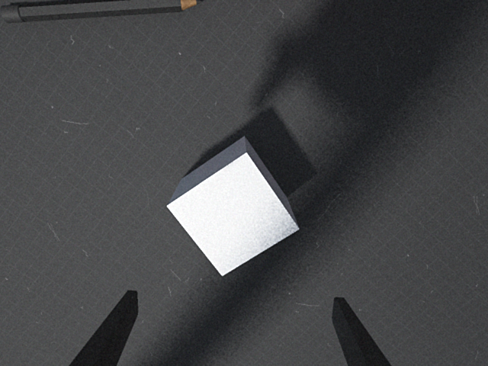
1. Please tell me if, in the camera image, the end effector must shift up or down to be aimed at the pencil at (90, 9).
up
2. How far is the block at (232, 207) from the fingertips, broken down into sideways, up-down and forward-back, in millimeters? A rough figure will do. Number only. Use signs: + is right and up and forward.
(-3, 7, 92)
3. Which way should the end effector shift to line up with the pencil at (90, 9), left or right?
left
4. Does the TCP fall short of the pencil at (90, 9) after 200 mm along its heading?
No
